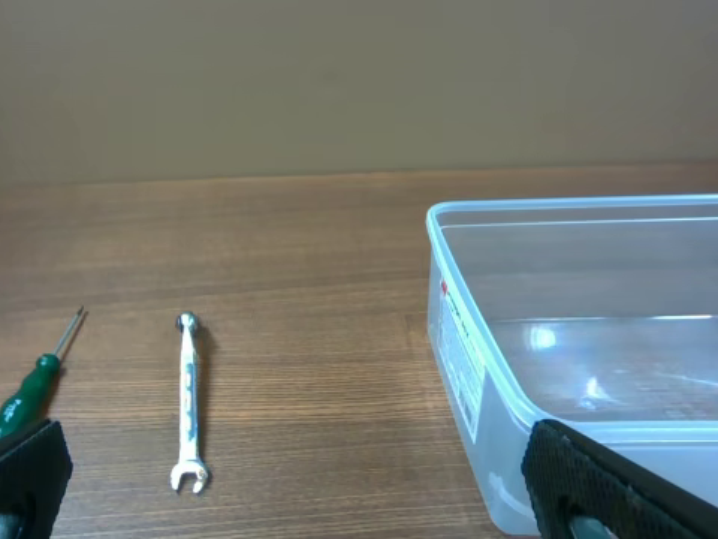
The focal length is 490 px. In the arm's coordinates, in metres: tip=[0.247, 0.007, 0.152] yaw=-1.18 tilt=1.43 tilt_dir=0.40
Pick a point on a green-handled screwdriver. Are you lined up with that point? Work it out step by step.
Green-handled screwdriver: pixel (18, 413)
Spot straight below the gripper: below the picture
Offset right in the picture ~ -0.176 m
Offset up in the picture ~ 0.134 m
Picture right, in the arm's axes = (cos(yaw), sin(yaw)) = (cos(-1.18), sin(-1.18)) = (0.381, -0.925)
Picture up, in the arm's axes = (-sin(yaw), cos(yaw)) = (0.925, 0.381)
Move = offset right * picture right + offset up * picture up = -0.176 * (0.381, -0.925) + 0.134 * (0.925, 0.381) = (0.057, 0.214) m
Target = tip + move = (0.247, 0.007) + (0.057, 0.214) = (0.304, 0.221) m
Distance to move = sqrt(0.057**2 + 0.214**2) = 0.221 m
Lined up (within 0.02 m)? 0.221 >= 0.02, so no
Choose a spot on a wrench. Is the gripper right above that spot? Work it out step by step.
Wrench: pixel (190, 464)
Spot straight below the gripper: below the picture
Offset right in the picture ~ -0.066 m
Offset up in the picture ~ 0.103 m
Picture right, in the arm's axes = (cos(yaw), sin(yaw)) = (cos(-1.18), sin(-1.18)) = (0.381, -0.925)
Picture up, in the arm's axes = (-sin(yaw), cos(yaw)) = (0.925, 0.381)
Move = offset right * picture right + offset up * picture up = -0.066 * (0.381, -0.925) + 0.103 * (0.925, 0.381) = (0.070, 0.100) m
Target = tip + move = (0.247, 0.007) + (0.070, 0.100) = (0.317, 0.107) m
Distance to move = sqrt(0.070**2 + 0.100**2) = 0.122 m
Lined up (within 0.02 m)? 0.122 >= 0.02, so no
